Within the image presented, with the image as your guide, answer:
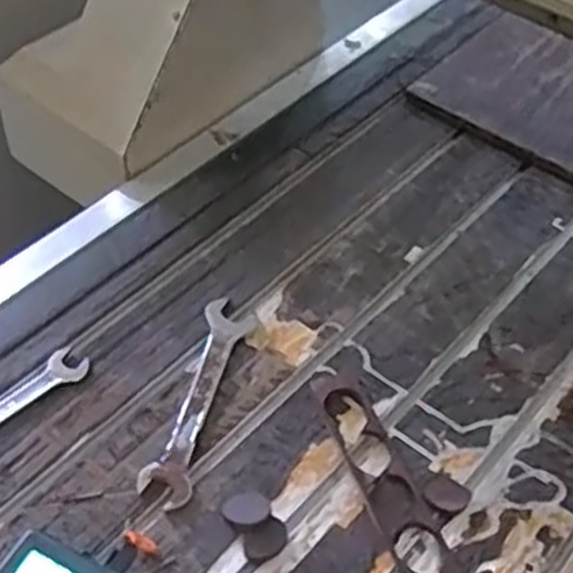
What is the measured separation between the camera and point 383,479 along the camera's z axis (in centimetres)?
81.4

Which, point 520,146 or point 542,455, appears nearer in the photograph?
point 542,455

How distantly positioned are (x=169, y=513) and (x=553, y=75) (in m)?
0.848

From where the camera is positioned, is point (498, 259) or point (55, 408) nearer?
point (55, 408)

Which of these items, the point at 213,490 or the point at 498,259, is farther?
the point at 498,259

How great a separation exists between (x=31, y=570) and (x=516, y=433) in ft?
1.563

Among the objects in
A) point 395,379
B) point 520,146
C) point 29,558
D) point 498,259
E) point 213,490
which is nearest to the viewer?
point 29,558

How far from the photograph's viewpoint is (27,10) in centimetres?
132.2

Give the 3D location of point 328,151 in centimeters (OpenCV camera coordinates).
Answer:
(5.5, -17.7, 114.4)

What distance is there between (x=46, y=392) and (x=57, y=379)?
18 millimetres

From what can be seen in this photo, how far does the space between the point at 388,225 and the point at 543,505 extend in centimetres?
38.9

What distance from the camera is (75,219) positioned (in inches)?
40.28

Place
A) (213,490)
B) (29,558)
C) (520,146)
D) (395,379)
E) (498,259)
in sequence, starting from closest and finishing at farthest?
(29,558)
(213,490)
(395,379)
(498,259)
(520,146)

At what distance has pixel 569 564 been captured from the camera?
30.34 inches

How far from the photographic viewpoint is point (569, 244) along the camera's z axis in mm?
1044

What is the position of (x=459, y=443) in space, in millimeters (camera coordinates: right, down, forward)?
(169, 154, 847)

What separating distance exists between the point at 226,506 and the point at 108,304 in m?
0.281

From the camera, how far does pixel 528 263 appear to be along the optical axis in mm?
1020

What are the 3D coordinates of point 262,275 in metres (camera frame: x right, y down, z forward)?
(-0.028, -0.012, 0.985)

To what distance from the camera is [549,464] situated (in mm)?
839

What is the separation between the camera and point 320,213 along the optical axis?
1058 millimetres

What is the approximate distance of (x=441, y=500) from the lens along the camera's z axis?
0.803 metres

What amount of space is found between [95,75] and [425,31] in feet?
1.731
